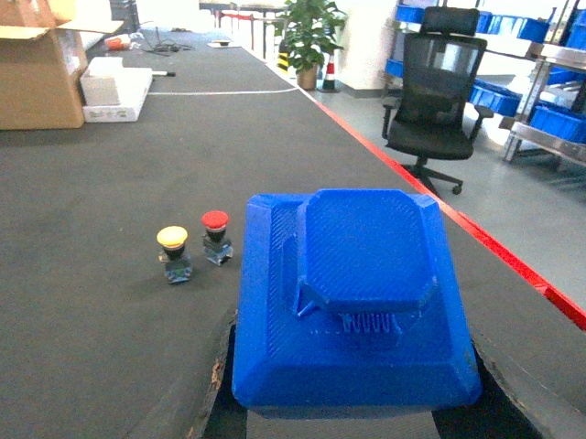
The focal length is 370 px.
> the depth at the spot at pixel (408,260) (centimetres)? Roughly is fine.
around 7 centimetres
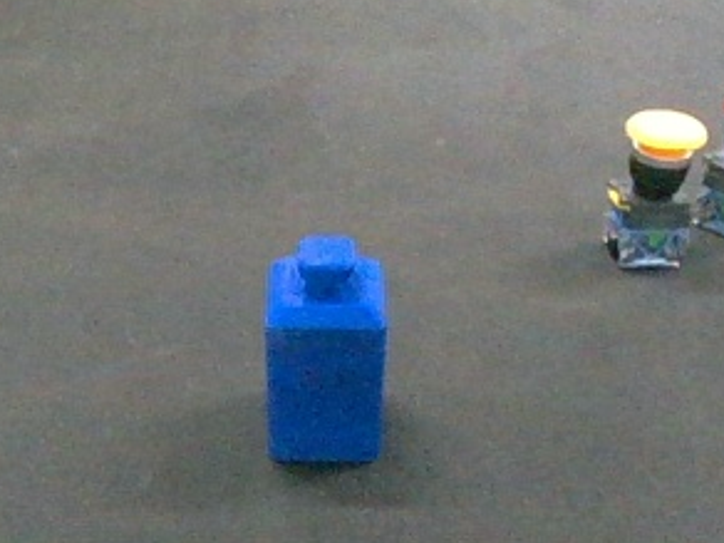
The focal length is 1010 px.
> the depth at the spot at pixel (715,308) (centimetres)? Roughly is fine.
around 52 centimetres
